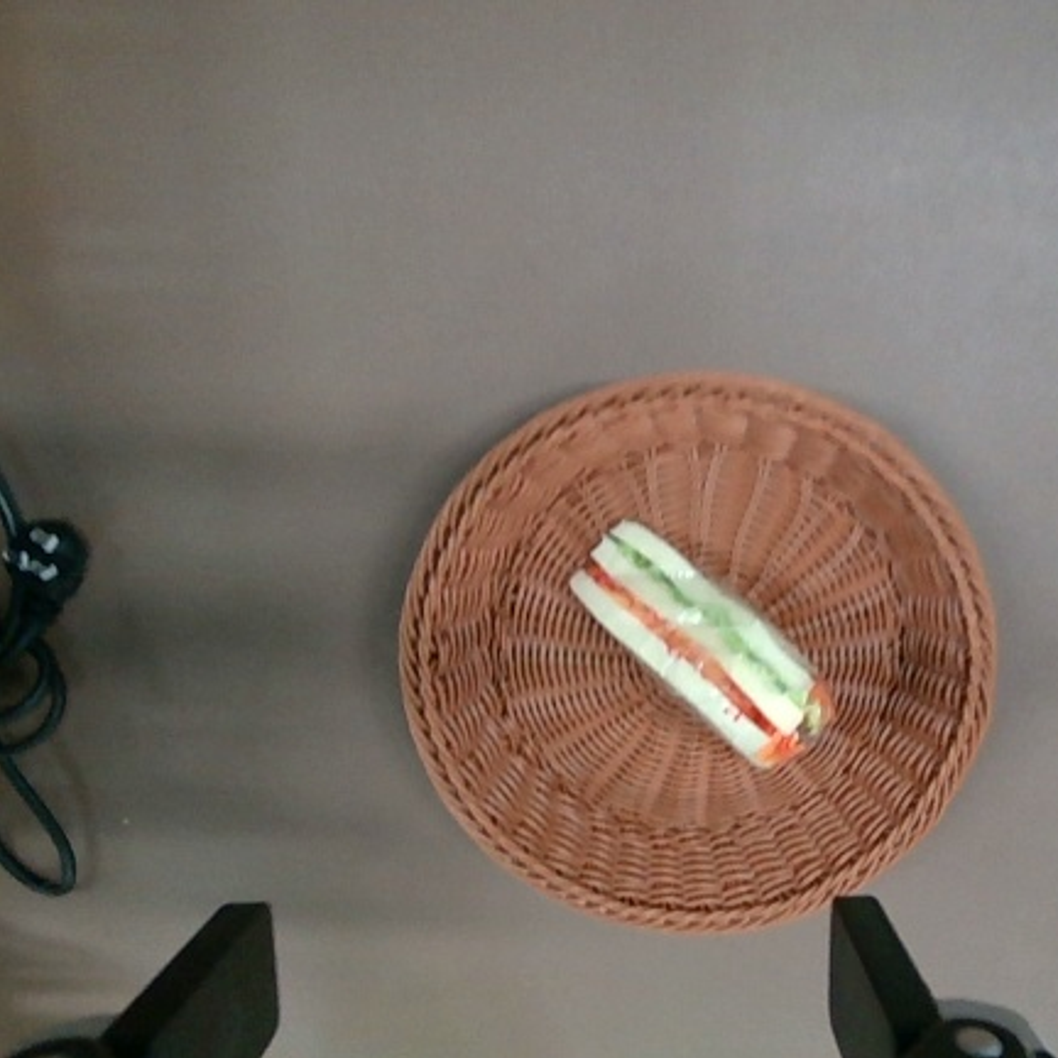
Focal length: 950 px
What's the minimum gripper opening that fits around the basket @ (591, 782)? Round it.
Roughly 29 centimetres.
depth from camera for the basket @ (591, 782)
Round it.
Roughly 53 centimetres.
